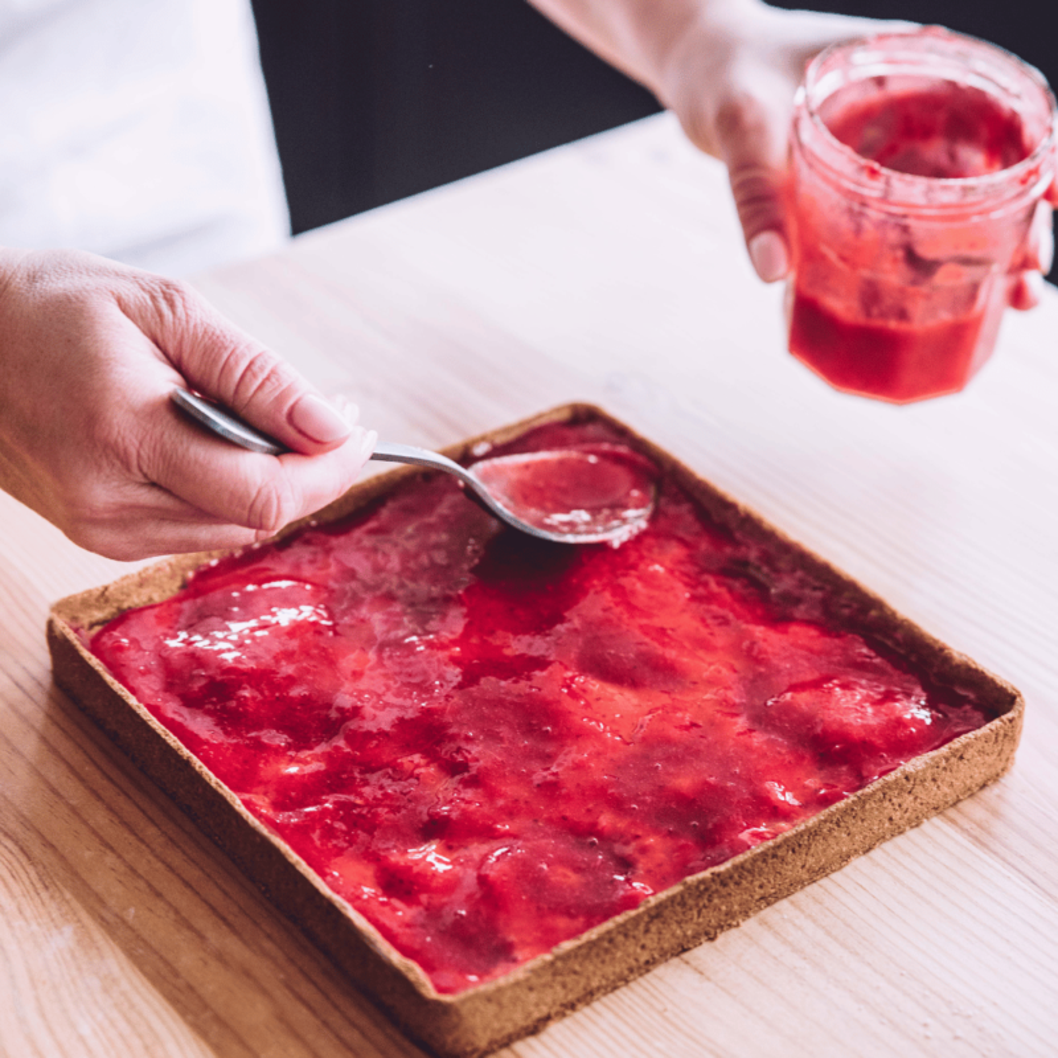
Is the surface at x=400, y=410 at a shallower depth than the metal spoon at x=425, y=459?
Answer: no
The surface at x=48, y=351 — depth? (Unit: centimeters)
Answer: 43.3 centimeters
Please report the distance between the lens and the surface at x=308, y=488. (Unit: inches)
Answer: 17.2 inches
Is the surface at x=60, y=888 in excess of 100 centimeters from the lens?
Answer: no
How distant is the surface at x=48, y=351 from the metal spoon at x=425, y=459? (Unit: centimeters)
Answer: 9.7 centimeters
